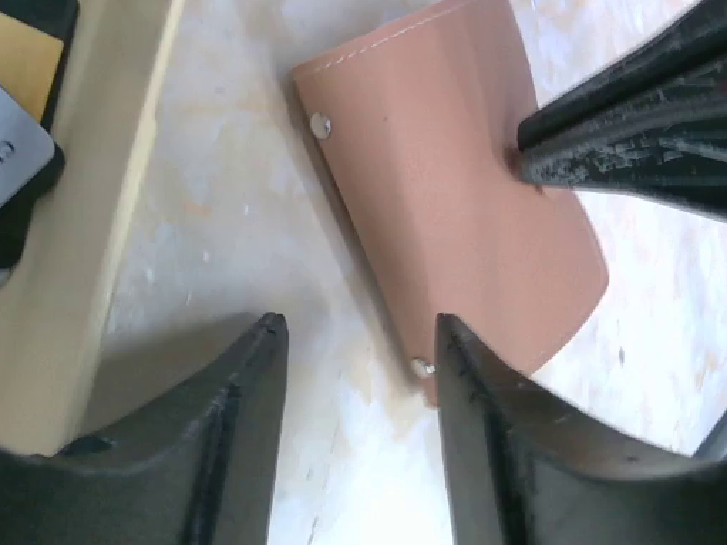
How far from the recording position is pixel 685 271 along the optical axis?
1.149 ft

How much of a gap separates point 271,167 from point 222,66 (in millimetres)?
27

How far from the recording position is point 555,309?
7.08 inches

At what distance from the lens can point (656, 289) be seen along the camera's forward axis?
12.66 inches

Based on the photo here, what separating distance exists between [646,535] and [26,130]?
0.335 feet

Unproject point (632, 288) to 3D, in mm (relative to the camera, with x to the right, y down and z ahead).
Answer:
(131, 8, 301)

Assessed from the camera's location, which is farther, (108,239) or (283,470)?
(283,470)

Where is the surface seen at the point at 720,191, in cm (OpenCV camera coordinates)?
(8.8, -2.0, 15.0)

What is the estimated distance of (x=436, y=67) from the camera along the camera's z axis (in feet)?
0.50

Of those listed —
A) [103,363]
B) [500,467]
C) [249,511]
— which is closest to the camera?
[500,467]

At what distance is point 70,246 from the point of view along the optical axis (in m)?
0.09

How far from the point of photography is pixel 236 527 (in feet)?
0.29

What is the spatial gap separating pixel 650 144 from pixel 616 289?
0.16 m

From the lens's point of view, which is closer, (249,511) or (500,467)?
(500,467)

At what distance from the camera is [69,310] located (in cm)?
9.0

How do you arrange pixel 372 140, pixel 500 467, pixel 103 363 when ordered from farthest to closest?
pixel 372 140 > pixel 103 363 > pixel 500 467

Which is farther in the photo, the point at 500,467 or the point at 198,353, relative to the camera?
the point at 198,353

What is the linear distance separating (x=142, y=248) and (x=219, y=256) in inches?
0.74

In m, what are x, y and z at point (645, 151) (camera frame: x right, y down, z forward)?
(0.066, -0.029, 0.144)

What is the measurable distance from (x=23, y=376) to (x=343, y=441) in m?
0.10

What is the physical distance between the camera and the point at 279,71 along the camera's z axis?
0.16m

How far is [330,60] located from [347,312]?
68 millimetres

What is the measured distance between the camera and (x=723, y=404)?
0.39 m
